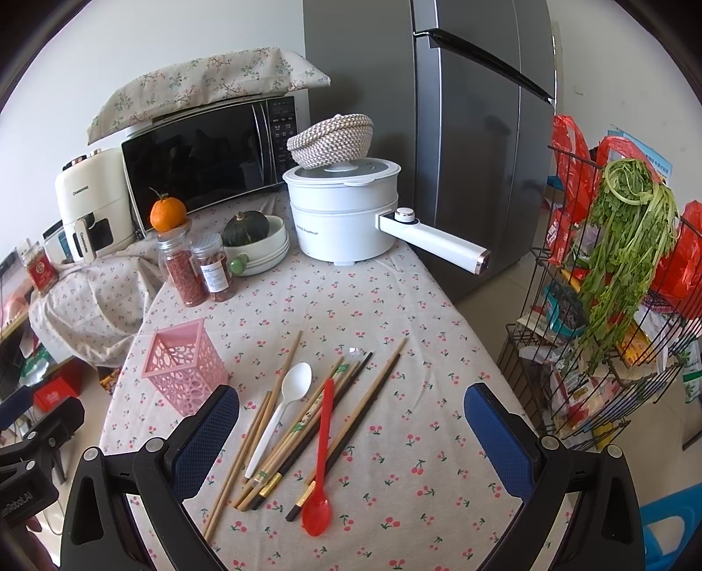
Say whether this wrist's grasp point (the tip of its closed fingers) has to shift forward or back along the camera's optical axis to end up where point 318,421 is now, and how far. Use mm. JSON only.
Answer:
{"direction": "forward", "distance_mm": 157}

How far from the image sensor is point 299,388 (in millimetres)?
316

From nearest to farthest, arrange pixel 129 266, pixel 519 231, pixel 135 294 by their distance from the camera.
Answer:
pixel 129 266 → pixel 135 294 → pixel 519 231

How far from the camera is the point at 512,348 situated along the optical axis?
1.618 ft

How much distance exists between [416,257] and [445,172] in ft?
0.687

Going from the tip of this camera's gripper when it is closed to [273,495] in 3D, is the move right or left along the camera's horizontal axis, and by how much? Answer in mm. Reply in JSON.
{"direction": "left", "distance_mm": 82}

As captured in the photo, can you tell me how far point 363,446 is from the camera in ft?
0.863

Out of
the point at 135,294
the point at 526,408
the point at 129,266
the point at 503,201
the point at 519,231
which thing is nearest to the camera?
the point at 526,408

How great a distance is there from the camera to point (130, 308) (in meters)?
0.554

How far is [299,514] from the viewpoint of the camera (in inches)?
8.02

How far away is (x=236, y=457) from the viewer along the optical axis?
0.249 meters

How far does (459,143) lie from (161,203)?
66.0cm

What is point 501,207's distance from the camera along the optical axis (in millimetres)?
740

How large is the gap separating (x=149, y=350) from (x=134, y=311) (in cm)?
49.0

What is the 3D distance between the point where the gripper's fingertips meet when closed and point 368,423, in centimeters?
18.3

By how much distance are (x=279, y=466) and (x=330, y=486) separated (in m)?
0.057

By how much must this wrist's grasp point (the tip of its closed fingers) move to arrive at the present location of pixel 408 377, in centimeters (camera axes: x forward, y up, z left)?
(20.2, -5.1, -6.9)

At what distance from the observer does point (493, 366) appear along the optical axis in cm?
32.7

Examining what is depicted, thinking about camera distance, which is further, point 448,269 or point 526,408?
point 448,269

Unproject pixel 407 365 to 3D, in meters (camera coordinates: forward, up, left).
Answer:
(0.346, -0.074, -0.072)

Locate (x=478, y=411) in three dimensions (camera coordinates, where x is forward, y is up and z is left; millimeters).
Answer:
(92, -40, -48)

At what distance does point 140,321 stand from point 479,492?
0.840 metres

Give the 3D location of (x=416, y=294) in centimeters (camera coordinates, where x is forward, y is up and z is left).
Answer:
(45.8, 2.5, -10.9)

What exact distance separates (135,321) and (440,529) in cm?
82.0

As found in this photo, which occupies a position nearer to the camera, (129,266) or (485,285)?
(129,266)

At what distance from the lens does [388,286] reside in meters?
0.479
